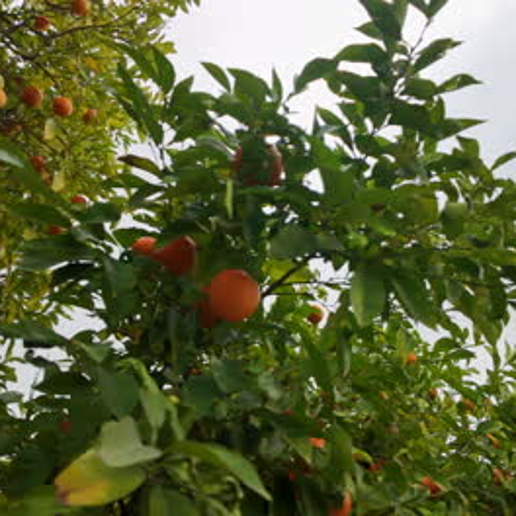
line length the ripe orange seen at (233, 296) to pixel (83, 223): 8.2 in
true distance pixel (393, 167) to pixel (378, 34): 7.4 in
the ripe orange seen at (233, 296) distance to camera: 41.1 in
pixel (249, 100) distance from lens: 44.4 in
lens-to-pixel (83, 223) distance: 40.9 in
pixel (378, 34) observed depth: 45.7 in
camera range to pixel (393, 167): 45.1 in
